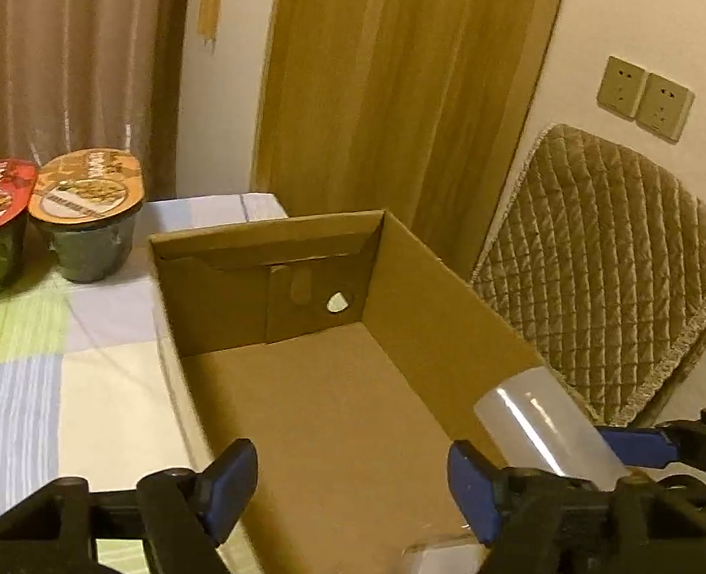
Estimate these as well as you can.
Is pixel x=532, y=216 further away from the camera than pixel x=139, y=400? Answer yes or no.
Yes.
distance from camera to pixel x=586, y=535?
Around 0.082 m.
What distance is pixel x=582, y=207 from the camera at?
Around 0.715 m.
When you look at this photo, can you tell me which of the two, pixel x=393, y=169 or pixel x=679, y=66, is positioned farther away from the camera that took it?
Pixel x=393, y=169.
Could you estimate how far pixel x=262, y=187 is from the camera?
Around 0.726 m.
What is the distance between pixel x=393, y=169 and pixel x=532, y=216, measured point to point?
Around 0.245 m.
